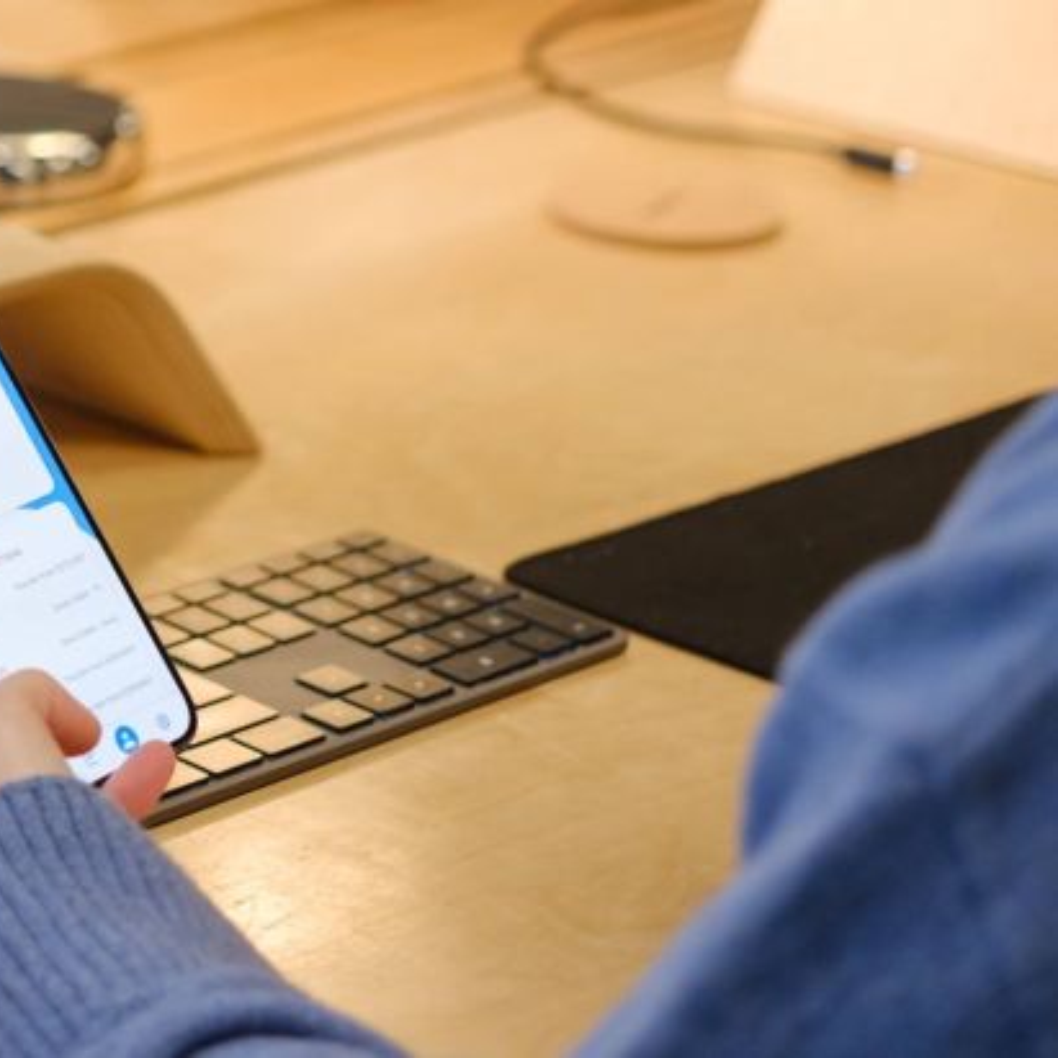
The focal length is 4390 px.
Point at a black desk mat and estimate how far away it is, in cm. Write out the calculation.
Location: (765, 549)
Edge pixels: (523, 585), (1028, 405)
Size in the image = √((1028 − 523)² + (585 − 405)²) = 536 px
Physical size ≈ 17.8 cm
Distance = focal length × physical size / size in the image = 4390 × 17.8 / 536 = 145.8 cm
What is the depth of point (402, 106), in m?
2.001
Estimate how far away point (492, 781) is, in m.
1.307
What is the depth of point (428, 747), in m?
1.330
